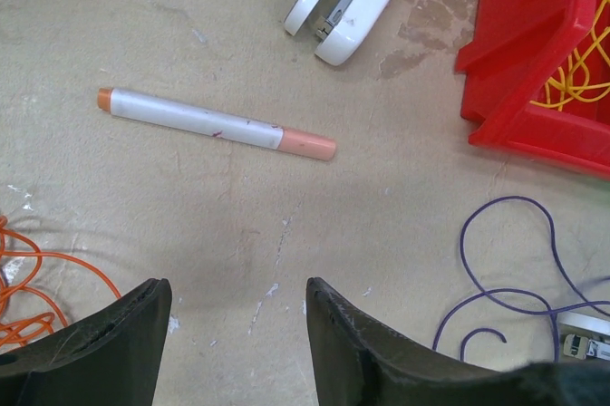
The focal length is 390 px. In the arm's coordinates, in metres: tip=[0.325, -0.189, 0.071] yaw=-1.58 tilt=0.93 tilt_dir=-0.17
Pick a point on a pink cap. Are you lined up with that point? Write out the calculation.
Pink cap: at (305, 144)
Where the gripper would land if lowered vertically: (218, 278)
Gap right in the picture: about 0.044 m
Gap up in the picture: about 0.070 m
Picture right, in the arm's axes = (cos(yaw), sin(yaw)) = (cos(-1.58), sin(-1.58)) = (-0.009, -1.000)
Picture up, in the arm's axes = (-sin(yaw), cos(yaw)) = (1.000, -0.009)
Move = gap right * picture right + gap up * picture up = 0.044 * (-0.009, -1.000) + 0.070 * (1.000, -0.009) = (0.070, -0.045) m
New position = tip + move = (0.325, -0.189) + (0.070, -0.045) = (0.395, -0.234) m
Distance to move = sqrt(0.070^2 + (-0.045)^2) = 0.083 m
Lined up (within 0.02 m)? 0.083 >= 0.02, so no
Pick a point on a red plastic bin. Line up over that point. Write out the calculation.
Red plastic bin: at (529, 31)
Where the gripper would land if lowered vertically: (218, 278)
Gap right in the picture: about 0.139 m
Gap up in the picture: about 0.117 m
Picture right, in the arm's axes = (cos(yaw), sin(yaw)) = (cos(-1.58), sin(-1.58)) = (-0.009, -1.000)
Picture up, in the arm's axes = (-sin(yaw), cos(yaw)) = (1.000, -0.009)
Move = gap right * picture right + gap up * picture up = 0.139 * (-0.009, -1.000) + 0.117 * (1.000, -0.009) = (0.116, -0.140) m
New position = tip + move = (0.325, -0.189) + (0.116, -0.140) = (0.441, -0.329) m
Distance to move = sqrt(0.116^2 + (-0.140)^2) = 0.182 m
Already lined up (within 0.02 m)? 0.182 >= 0.02, so no
